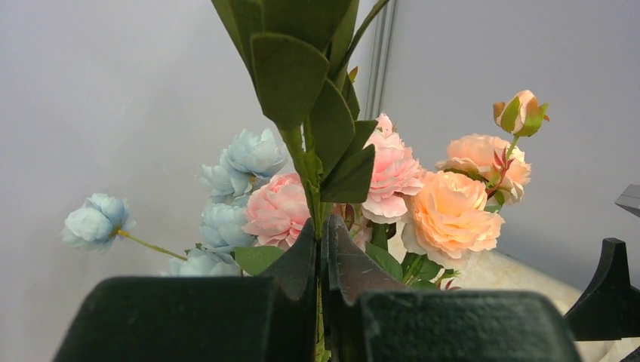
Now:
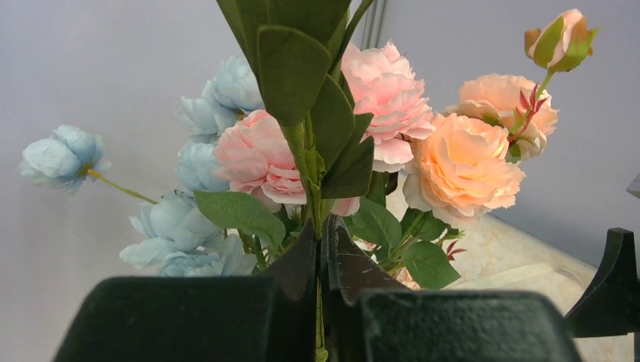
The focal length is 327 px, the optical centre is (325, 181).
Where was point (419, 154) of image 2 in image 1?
[412, 207]
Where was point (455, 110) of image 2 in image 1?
[443, 165]
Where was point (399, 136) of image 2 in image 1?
[395, 193]
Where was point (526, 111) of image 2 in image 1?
[500, 167]
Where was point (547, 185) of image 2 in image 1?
[552, 222]
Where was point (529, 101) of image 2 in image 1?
[501, 159]
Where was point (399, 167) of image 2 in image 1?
[396, 218]
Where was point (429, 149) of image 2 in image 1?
[421, 203]
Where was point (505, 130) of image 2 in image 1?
[483, 184]
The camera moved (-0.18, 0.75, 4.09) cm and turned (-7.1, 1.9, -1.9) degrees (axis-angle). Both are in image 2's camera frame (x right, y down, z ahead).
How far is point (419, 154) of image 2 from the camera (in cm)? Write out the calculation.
In image 1: (412, 207)
Lens distortion: small
Corrected for the turn = (412, 207) rotated by (7.1, -1.9, 1.9) degrees = (400, 169)
Shift in x = 400 - 419 = -19 px
Pixels from centre = 400 - 325 = 75 px
Depth = (focal length * move right - pixels from centre * move ahead) / shift = (327 * (-0.18) - 75 * 4.09) / (-19) = (-58.86 - 306.75) / (-19) = -365.61 / (-19) = 19.2 cm
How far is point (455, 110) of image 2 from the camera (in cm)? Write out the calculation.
In image 1: (443, 165)
Lens distortion: small
Corrected for the turn = (443, 165) rotated by (7.1, -1.9, 1.9) degrees = (433, 128)
Shift in x = 433 - 455 = -22 px
Pixels from centre = 433 - 325 = 108 px
Depth = (focal length * move right - pixels from centre * move ahead) / shift = (327 * (-0.18) - 108 * 4.09) / (-22) = (-58.86 - 441.72) / (-22) = -500.58 / (-22) = 22.8 cm
